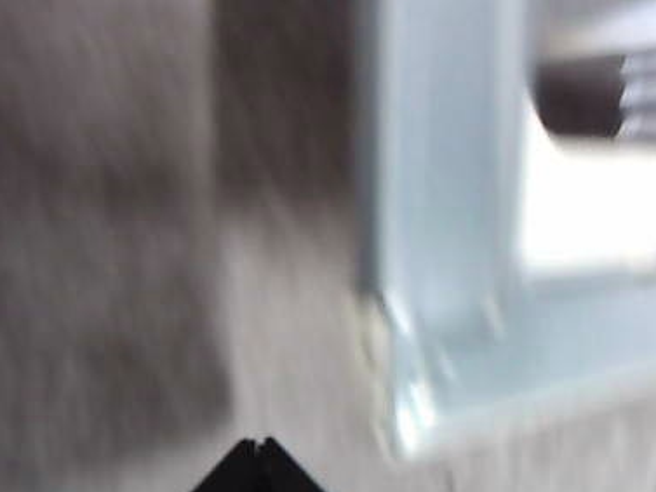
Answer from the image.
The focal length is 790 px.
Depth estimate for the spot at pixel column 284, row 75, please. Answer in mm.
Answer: Around 147 mm.
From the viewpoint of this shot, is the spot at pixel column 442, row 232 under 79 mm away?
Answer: No.
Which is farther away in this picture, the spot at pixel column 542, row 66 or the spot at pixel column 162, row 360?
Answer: The spot at pixel column 542, row 66.
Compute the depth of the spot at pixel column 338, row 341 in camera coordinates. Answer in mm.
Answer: Around 161 mm.
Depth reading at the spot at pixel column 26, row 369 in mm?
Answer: Around 118 mm.
